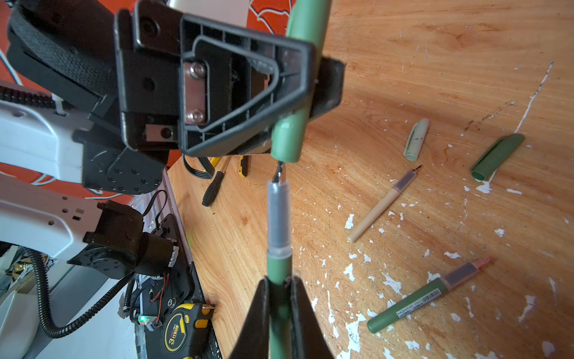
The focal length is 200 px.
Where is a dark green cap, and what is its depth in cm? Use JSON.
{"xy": [497, 157], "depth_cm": 21.0}
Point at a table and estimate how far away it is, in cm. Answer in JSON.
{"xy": [435, 62], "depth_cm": 31.5}
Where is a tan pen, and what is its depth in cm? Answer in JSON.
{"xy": [382, 205], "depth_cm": 24.3}
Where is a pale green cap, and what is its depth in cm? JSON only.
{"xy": [288, 137], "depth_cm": 8.2}
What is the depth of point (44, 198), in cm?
24.7
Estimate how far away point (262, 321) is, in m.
0.068
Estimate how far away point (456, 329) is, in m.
0.173
